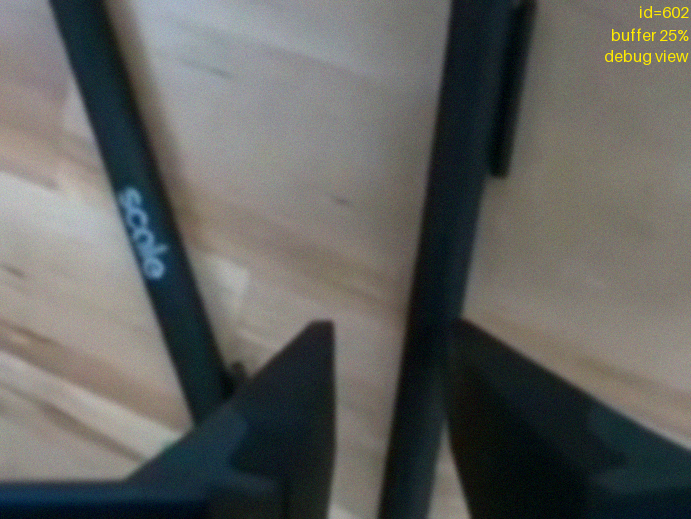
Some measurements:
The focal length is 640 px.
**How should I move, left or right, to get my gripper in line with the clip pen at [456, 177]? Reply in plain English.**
Right, judging by the image.

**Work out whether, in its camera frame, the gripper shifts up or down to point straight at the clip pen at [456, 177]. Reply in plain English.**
Up, toward the clip pen at [456, 177].

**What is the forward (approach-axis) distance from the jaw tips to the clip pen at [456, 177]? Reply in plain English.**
Roughly 12mm.

